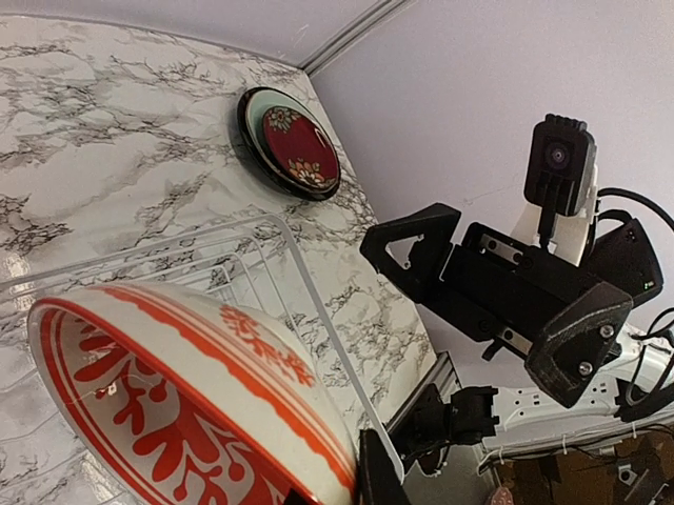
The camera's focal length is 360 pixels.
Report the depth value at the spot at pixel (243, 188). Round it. approximately 18 in
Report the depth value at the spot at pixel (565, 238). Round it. approximately 7 in
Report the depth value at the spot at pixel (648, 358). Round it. approximately 11 in
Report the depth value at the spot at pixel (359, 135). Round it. approximately 29 in
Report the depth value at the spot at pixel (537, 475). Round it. approximately 68 in
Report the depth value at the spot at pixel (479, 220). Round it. approximately 25 in
